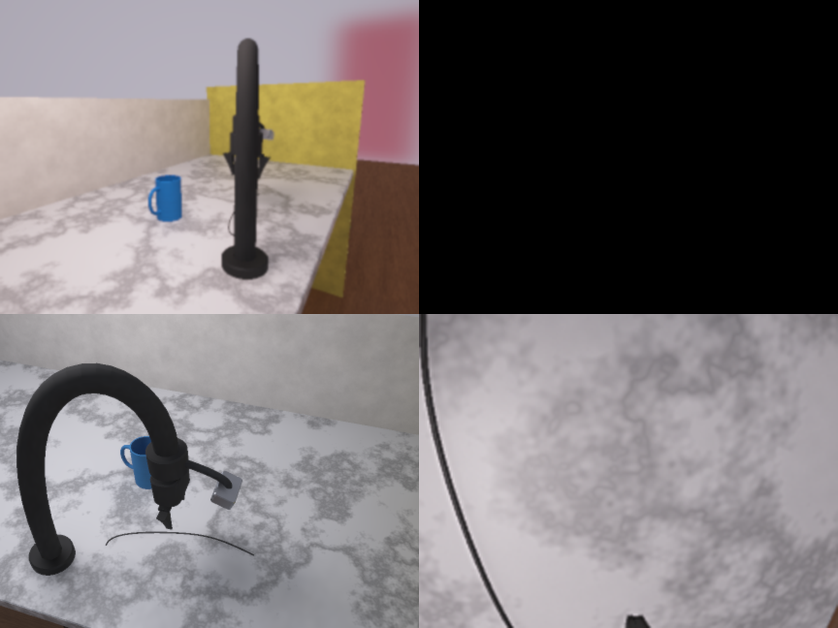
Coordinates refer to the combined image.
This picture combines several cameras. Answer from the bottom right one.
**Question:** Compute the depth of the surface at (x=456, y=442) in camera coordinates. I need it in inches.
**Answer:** Approximately 8 in

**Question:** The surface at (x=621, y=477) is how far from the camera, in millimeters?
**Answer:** Approximately 227 mm

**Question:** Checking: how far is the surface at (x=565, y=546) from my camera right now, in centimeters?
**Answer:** Approximately 24 cm

